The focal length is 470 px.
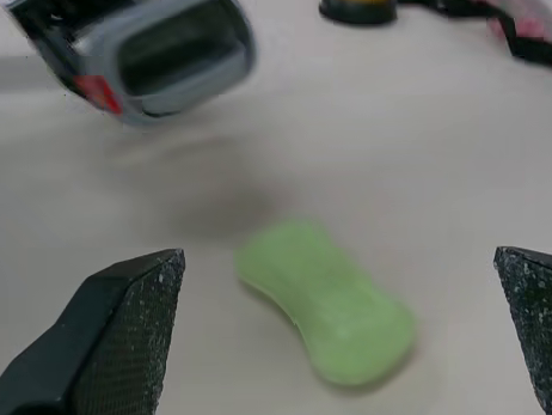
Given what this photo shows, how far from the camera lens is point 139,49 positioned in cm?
18.5

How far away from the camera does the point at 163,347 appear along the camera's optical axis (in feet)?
0.295

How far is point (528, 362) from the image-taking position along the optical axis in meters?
0.091

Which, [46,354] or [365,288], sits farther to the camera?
[365,288]

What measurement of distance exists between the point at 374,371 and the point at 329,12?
1.344 ft

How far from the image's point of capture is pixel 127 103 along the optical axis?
18.4 centimetres

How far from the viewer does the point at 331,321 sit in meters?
0.190

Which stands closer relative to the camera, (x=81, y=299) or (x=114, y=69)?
(x=81, y=299)

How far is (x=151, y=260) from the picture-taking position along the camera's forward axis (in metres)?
0.093

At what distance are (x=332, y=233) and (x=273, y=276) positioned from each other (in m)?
0.045

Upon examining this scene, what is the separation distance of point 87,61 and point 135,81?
1.8 centimetres

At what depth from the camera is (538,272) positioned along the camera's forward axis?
0.271 ft

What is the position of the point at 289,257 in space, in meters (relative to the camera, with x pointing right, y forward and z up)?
(0.007, 0.215, -0.023)

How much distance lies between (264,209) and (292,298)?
2.62 inches

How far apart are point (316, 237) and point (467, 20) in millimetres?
395

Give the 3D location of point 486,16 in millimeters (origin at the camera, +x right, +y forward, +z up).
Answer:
(229, 502, 207)

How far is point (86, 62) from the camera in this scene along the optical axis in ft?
0.597

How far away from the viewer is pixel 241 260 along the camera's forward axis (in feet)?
0.723

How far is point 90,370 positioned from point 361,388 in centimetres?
13.6

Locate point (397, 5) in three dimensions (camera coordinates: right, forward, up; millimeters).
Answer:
(136, 527, 226)
